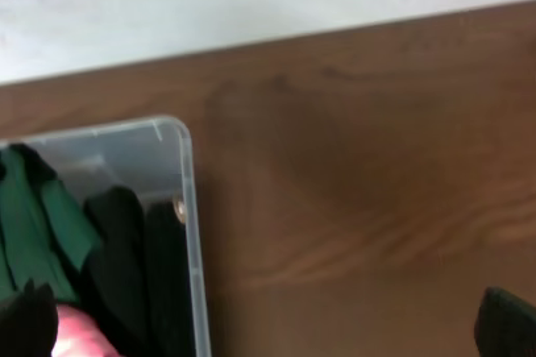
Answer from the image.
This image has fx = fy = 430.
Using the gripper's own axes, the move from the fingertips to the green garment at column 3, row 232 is 20.4 centimeters left, 11.5 centimeters down and 20.4 centimeters forward.
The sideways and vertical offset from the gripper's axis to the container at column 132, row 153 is 13.9 centimeters left and 10.3 centimeters down.
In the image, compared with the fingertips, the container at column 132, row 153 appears higher.
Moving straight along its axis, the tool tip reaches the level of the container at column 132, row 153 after 33.2 centimeters.
